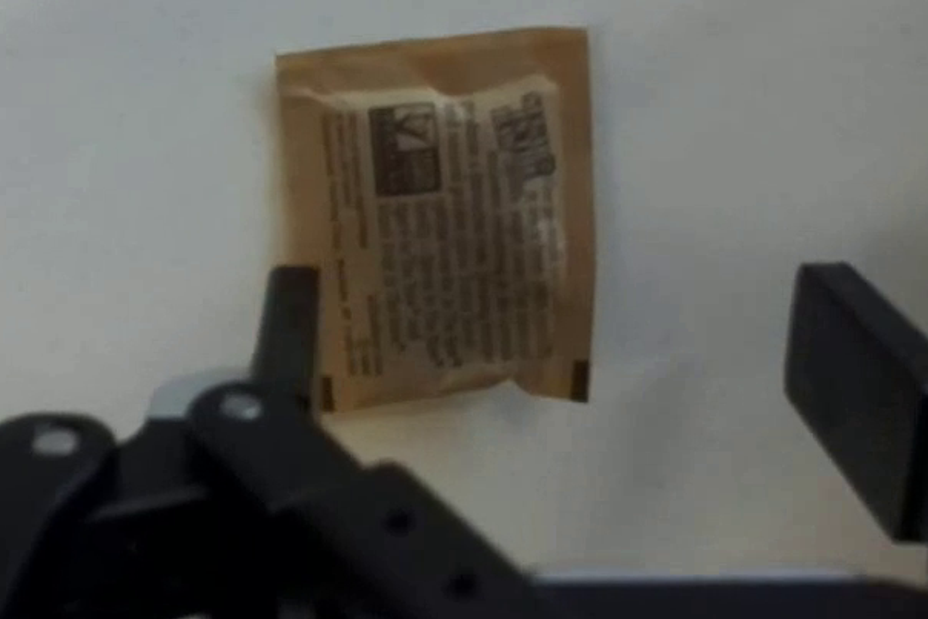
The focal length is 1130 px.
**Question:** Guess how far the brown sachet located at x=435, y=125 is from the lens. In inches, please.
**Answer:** 7.2 in

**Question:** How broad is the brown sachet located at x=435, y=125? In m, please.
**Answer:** 0.052 m

